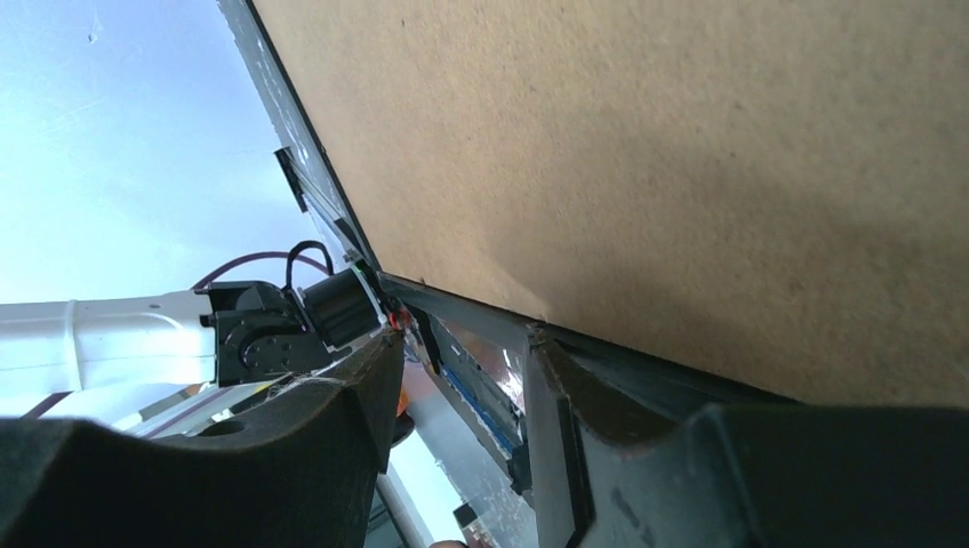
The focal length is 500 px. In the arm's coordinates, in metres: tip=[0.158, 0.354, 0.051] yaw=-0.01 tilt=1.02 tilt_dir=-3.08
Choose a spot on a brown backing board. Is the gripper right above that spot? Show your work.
Brown backing board: pixel (664, 171)
Going straight down, the gripper lands at: (533, 297)
Offset right in the picture ≈ 0.029 m
Offset up in the picture ≈ 0.073 m
Picture right, in the arm's axes = (cos(yaw), sin(yaw)) = (cos(-0.01), sin(-0.01)) = (1.000, -0.010)
Picture up, in the arm's axes = (-sin(yaw), cos(yaw)) = (0.010, 1.000)
Move = offset right × picture right + offset up × picture up = 0.029 × (1.000, -0.010) + 0.073 × (0.010, 1.000) = (0.030, 0.073) m
Target = tip + move = (0.158, 0.354) + (0.030, 0.073) = (0.188, 0.427) m
Distance to move = √(0.030² + 0.073²) = 0.079 m
Lined up (within 0.02 m)? 0.079 ≥ 0.02, so no
